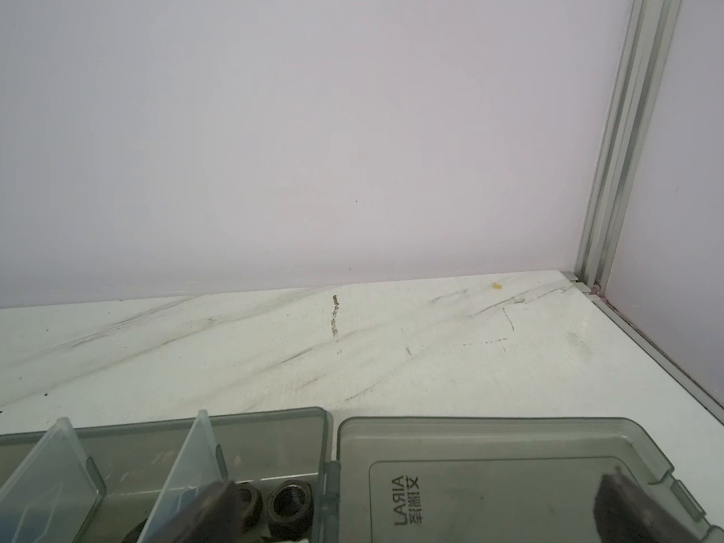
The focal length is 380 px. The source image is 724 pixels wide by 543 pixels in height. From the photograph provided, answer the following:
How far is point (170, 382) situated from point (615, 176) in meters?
0.482

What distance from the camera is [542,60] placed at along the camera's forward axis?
0.384 metres

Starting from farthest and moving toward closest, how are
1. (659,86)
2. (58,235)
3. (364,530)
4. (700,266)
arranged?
(58,235)
(659,86)
(700,266)
(364,530)

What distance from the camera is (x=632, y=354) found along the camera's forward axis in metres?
0.305

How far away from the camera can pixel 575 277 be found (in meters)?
0.456

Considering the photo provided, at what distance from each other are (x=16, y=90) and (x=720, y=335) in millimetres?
651

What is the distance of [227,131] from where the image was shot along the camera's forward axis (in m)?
0.403

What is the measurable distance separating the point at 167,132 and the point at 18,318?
0.216 m

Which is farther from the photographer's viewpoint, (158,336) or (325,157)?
(325,157)

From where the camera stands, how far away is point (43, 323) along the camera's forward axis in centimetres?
40.0

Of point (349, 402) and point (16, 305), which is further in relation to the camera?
point (16, 305)

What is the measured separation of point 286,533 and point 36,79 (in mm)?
417

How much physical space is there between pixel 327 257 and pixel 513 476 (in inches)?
12.09

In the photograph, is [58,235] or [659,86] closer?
[659,86]

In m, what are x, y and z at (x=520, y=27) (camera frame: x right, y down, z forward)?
(0.162, -0.231, 0.372)

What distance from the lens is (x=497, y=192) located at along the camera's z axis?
43.5 cm

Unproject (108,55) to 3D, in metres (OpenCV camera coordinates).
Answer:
(-0.220, -0.179, 0.376)

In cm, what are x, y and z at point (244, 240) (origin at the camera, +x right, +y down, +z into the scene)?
(-12.7, -3.2, 44.9)

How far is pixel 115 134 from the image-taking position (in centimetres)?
40.1

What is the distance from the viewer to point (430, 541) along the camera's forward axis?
182 millimetres

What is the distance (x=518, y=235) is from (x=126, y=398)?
416mm

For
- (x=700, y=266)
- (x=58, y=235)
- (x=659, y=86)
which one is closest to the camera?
(x=700, y=266)

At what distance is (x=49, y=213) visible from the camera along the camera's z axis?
1.412ft
